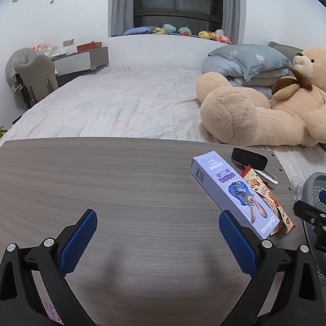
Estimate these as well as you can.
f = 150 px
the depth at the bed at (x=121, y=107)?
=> It's about 0.622 meters away.
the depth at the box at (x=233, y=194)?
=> It's about 0.178 meters away.
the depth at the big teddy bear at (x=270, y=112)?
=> It's about 0.448 meters away.
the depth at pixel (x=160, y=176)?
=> It's about 0.235 meters away.
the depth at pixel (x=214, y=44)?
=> It's about 1.215 meters away.
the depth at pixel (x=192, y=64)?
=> It's about 1.407 meters away.
